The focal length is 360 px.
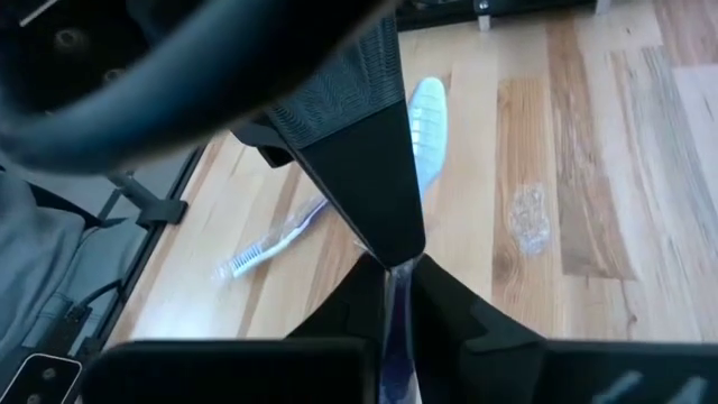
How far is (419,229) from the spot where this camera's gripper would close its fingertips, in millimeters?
21

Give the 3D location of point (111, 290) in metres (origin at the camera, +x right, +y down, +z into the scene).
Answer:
(-0.236, 0.083, 0.345)

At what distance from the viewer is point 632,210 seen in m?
0.24

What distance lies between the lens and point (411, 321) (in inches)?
3.49

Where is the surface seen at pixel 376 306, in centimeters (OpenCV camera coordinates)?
(0.3, 2.0, 7.0)

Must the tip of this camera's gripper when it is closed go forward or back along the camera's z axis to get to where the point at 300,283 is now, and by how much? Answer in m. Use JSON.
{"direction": "forward", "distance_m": 0.182}

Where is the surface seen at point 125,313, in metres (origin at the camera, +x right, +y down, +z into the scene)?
(-0.213, 0.101, 0.329)

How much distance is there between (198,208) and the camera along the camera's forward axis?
37.3cm

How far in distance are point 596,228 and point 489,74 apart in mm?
176

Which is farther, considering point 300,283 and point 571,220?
point 300,283

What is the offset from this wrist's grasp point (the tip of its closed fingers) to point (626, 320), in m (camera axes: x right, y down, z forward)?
(0.145, 0.050, 0.102)

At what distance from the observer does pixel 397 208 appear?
9.0cm

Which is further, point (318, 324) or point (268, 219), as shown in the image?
point (268, 219)

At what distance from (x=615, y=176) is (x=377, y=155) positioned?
0.25 metres

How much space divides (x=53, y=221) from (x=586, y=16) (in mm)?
910

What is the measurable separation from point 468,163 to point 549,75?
115 millimetres

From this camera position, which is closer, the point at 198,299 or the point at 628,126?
the point at 628,126

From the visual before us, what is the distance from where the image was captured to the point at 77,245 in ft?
2.23

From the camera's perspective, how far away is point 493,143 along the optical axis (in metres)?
0.30

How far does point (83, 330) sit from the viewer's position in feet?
1.03

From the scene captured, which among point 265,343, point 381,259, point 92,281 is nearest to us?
point 265,343

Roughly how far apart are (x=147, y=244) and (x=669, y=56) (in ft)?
1.64

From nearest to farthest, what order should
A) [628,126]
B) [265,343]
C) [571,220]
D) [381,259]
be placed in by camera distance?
1. [265,343]
2. [381,259]
3. [571,220]
4. [628,126]

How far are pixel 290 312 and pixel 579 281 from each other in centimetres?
20.2

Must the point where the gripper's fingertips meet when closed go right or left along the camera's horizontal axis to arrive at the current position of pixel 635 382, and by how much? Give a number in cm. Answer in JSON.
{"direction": "right", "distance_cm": 1.6}

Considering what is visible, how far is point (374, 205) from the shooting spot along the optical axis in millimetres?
88

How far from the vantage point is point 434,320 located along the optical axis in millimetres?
70
